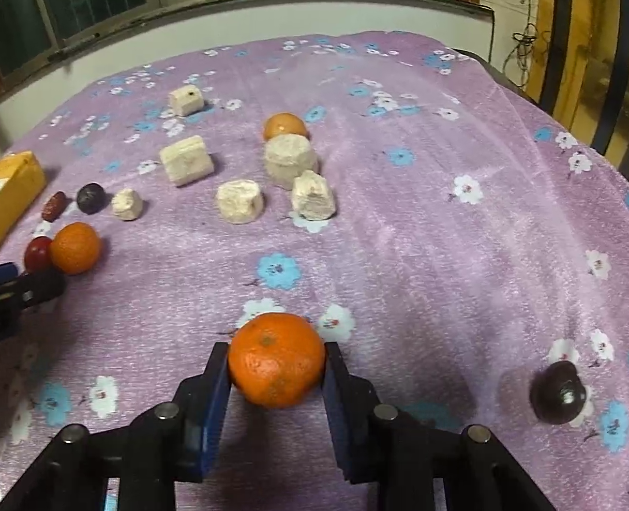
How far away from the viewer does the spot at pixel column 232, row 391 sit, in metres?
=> Approximately 0.116 m.
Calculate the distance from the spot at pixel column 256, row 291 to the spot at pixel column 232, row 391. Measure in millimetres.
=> Best guess: 50 mm.
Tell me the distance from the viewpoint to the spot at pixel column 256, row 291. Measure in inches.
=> Roughly 5.9 in.
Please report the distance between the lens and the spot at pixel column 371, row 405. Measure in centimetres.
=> Its depth is about 7.9 cm.
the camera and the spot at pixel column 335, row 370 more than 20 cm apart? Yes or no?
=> no
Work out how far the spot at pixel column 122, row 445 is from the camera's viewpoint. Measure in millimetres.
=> Around 57 mm.
